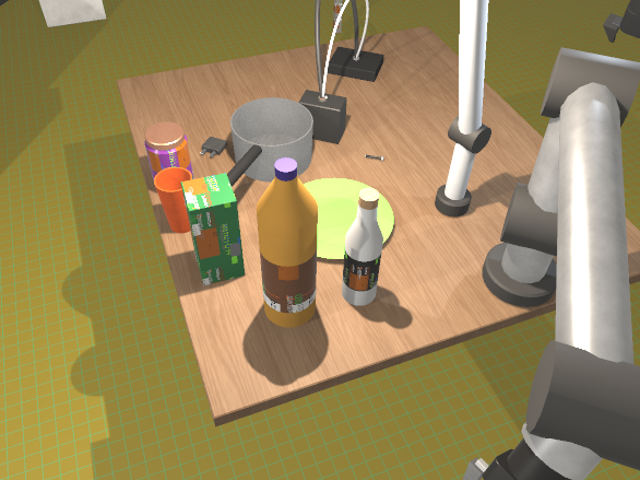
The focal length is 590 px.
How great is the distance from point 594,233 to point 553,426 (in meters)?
0.23

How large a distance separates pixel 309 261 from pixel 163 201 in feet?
1.11

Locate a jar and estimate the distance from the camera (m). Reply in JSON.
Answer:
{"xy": [167, 148], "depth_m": 1.116}

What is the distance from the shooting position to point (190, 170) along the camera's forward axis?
3.902 ft

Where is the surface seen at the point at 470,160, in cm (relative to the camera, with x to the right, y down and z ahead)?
(27.6, -14.6, 108.9)

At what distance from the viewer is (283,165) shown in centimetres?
79.1

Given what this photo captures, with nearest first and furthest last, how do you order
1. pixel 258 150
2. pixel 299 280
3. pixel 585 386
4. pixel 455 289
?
1. pixel 585 386
2. pixel 299 280
3. pixel 455 289
4. pixel 258 150

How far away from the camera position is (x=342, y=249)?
1.10 metres

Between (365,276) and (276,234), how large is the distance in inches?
7.93

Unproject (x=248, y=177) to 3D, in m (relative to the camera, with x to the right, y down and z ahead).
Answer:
(-0.150, -0.130, 1.246)

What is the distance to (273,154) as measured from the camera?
1.18m

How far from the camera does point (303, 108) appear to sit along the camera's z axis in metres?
1.27

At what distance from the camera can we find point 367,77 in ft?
4.93

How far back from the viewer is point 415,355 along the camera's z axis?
978 millimetres

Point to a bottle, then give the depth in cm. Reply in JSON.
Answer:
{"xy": [287, 247], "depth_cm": 84.6}

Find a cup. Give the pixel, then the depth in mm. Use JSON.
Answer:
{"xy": [174, 197], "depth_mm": 1053}

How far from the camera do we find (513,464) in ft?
2.06

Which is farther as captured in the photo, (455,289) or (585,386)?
(455,289)

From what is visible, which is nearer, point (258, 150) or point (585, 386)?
point (585, 386)

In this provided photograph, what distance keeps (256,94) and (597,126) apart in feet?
2.92

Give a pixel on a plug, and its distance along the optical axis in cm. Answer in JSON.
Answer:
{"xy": [213, 145], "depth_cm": 129.1}
